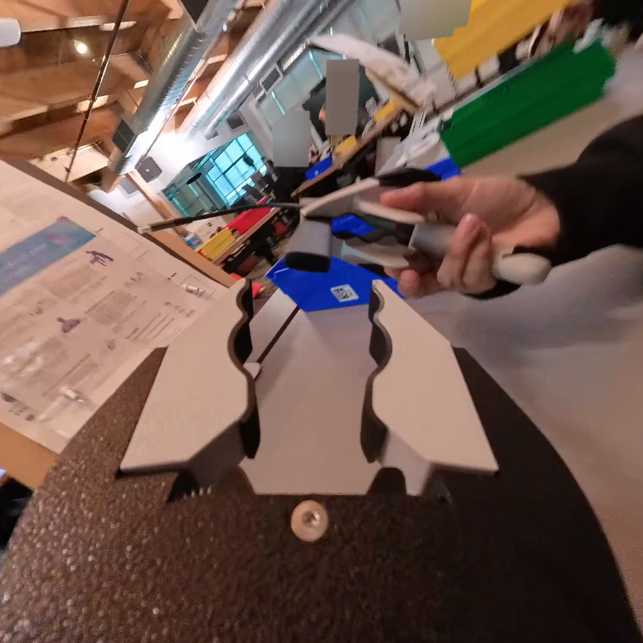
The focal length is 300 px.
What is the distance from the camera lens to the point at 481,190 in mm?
217

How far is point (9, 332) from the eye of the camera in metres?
0.331

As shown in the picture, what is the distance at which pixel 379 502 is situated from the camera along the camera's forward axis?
5.4 centimetres

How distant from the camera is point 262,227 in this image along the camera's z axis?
2263 millimetres

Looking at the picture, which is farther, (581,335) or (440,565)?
(581,335)

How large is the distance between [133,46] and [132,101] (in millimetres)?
770

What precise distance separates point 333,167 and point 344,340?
121.43 inches

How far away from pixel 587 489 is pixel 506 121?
2.377ft

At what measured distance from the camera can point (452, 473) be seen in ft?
0.206

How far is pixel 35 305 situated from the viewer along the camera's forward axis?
1.164ft

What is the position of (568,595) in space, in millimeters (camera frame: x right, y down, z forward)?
(37, 41, 48)

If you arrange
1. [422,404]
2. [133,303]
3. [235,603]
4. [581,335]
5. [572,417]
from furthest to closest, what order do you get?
1. [133,303]
2. [581,335]
3. [572,417]
4. [422,404]
5. [235,603]

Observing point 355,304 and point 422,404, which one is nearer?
point 422,404

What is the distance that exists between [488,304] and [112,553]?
0.348m

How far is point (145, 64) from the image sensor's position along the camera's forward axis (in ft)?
14.346

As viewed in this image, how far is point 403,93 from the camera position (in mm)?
976

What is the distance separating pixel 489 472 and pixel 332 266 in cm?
38.7

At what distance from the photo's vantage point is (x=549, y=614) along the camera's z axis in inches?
1.69

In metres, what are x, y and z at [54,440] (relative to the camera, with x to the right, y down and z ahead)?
(-0.271, 0.120, 0.302)

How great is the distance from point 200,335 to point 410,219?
0.156m

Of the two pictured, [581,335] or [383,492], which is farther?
[581,335]

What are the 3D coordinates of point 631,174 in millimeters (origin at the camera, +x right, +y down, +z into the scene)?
(208, -100, 207)

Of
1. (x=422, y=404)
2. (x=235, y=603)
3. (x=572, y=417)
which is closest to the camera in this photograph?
(x=235, y=603)
